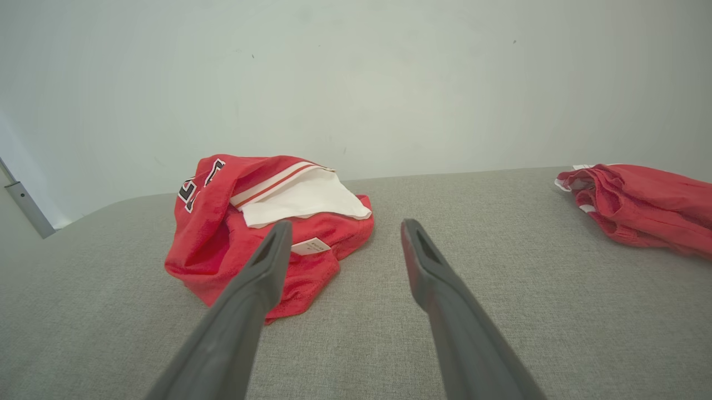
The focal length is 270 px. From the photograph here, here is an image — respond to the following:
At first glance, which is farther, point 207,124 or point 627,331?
point 207,124

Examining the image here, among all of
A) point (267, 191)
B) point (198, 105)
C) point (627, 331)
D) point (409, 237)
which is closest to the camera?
point (409, 237)

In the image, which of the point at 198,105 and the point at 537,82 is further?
the point at 198,105

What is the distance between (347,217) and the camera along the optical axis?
273mm

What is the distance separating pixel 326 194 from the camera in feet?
0.977

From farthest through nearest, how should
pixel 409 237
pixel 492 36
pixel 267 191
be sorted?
pixel 492 36, pixel 267 191, pixel 409 237

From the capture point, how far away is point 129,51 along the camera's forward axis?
630mm

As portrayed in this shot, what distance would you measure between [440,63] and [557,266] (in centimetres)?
44.7

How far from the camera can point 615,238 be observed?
238 mm

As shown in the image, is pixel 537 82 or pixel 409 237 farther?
pixel 537 82

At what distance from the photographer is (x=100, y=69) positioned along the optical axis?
66.4cm

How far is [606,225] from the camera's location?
25.4 cm

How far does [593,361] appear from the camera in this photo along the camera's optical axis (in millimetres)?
163

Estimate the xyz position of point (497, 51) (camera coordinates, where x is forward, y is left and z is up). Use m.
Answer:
(0.507, -0.272, 0.282)

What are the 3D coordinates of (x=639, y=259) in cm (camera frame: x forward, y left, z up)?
(22.4, -25.0, -5.2)

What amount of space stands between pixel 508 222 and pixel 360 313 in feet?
0.619

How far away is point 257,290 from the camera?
0.075 meters

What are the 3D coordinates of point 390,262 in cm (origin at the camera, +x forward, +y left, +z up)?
(25.6, -3.5, -6.0)

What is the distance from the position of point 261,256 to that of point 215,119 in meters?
0.700

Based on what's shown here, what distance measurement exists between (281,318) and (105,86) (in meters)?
0.847

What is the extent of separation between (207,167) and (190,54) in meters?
0.494

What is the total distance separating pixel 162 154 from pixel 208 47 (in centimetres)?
33.6

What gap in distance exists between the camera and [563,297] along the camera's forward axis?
0.665 feet
